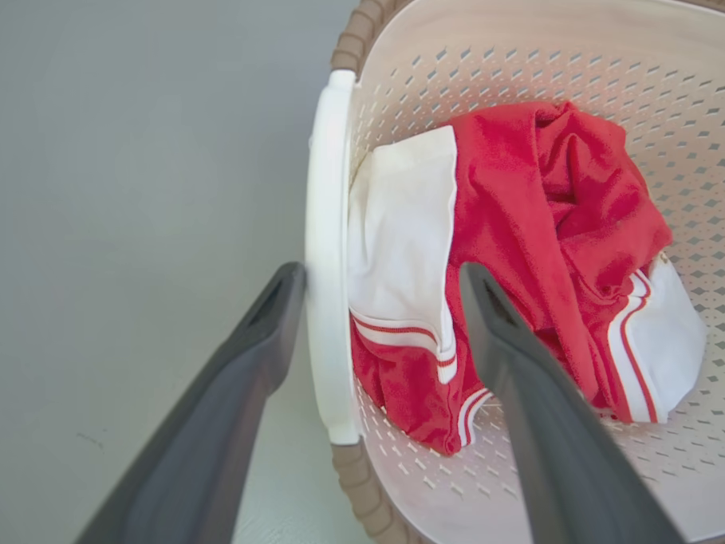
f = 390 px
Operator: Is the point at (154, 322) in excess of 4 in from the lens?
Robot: yes
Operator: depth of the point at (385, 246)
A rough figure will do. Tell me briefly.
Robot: Around 6 in.
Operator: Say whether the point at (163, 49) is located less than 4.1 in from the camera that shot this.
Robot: no
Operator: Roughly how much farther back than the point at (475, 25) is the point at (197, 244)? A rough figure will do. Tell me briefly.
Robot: Depth difference is 3 in.
